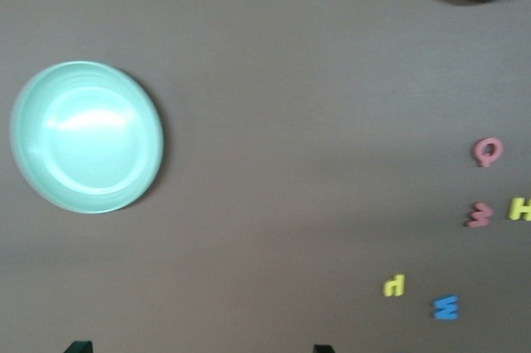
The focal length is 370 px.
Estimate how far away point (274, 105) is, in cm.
49.7
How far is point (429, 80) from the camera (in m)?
0.482
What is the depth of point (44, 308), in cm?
58.7
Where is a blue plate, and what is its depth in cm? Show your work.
Position in the image: (87, 143)
Endpoints: (11, 137), (162, 137)
Span in the image = 162 - 11 = 151 px
Actual span ≈ 20.4 cm
Distance = focal length × actual span / span in the image = 370 × 20.4 / 151 = 50.0 cm
